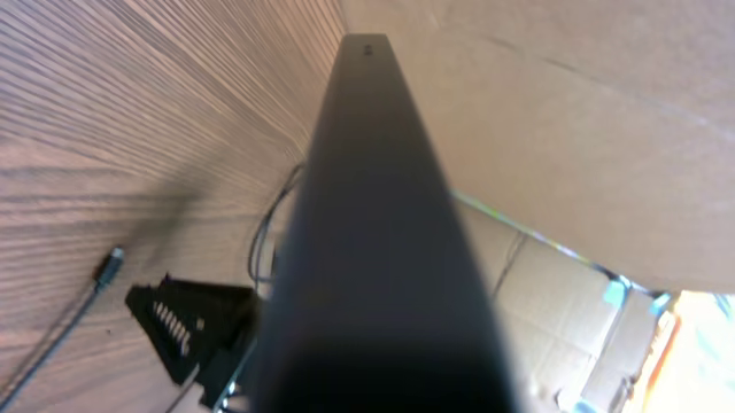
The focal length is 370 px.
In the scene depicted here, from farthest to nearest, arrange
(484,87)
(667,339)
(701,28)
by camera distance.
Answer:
(667,339) > (484,87) > (701,28)

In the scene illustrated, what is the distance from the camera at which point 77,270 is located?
0.853 feet

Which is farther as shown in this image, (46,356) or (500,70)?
(500,70)

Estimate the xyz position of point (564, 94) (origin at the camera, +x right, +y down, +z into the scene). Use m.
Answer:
(0.208, -0.120, 0.393)

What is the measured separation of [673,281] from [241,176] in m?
0.934

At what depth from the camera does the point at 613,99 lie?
36.2 cm

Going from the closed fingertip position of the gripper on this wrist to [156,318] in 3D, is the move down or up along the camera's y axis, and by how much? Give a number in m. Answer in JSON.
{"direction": "down", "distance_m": 0.050}

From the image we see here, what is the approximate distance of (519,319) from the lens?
1.016 meters

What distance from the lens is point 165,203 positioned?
12.31 inches

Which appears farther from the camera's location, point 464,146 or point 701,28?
point 464,146

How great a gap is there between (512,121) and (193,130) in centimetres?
39.9

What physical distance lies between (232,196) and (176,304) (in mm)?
152

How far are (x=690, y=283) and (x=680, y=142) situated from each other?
59.1cm

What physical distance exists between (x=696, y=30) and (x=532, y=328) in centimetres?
90.6

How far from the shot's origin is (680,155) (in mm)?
389

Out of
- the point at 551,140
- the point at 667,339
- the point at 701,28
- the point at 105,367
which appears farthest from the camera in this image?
the point at 667,339

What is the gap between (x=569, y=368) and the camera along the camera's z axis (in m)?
0.984

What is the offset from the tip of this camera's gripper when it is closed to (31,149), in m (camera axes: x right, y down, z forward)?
(-0.178, -0.064, 0.101)

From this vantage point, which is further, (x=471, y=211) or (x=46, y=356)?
(x=471, y=211)

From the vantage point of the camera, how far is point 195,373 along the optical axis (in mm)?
283

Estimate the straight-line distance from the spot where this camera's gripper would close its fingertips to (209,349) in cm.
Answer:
21.1

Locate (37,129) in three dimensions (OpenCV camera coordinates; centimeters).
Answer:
(-17.4, -4.1, 19.4)

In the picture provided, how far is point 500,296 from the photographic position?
103.0 centimetres

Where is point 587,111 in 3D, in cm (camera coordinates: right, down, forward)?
(23.7, -10.3, 40.1)

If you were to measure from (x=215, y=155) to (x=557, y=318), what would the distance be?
3.250ft

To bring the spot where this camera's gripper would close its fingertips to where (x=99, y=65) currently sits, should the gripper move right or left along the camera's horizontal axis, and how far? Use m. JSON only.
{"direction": "left", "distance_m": 0.151}

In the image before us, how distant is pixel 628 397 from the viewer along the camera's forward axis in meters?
0.954
